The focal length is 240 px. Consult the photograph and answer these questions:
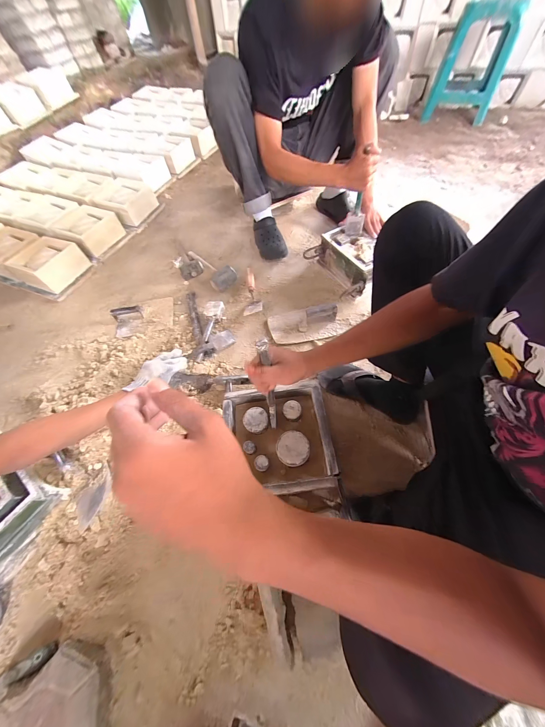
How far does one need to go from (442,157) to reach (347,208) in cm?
90.1

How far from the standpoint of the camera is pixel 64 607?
0.508 m

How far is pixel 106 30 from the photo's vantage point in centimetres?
141.1

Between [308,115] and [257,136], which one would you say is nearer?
[257,136]

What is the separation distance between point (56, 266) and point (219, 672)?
4.202 feet

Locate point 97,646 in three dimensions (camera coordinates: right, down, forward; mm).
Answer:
(-342, 553, 471)

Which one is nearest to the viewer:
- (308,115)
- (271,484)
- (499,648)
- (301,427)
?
(499,648)

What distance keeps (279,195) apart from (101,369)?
37.58 inches

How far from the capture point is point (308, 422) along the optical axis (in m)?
0.609

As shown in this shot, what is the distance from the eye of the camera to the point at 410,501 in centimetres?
42.7

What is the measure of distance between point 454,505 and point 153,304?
1039mm

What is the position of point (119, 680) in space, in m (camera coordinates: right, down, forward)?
(-0.287, 0.594, 0.450)

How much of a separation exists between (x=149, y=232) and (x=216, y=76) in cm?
72.3

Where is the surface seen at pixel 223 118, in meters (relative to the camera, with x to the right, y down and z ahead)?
(-0.125, -0.628, 0.618)

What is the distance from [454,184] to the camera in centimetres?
125.8

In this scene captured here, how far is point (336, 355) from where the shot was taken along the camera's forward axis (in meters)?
0.415

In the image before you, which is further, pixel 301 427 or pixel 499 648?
pixel 301 427

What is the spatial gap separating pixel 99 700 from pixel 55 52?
258.3 cm

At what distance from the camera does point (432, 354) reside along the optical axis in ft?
1.777

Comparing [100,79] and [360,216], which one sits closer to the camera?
[360,216]

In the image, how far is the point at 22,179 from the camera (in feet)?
3.907

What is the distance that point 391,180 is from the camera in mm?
1262

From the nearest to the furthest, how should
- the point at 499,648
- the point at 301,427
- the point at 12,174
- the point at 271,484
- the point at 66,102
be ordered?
1. the point at 499,648
2. the point at 271,484
3. the point at 301,427
4. the point at 12,174
5. the point at 66,102
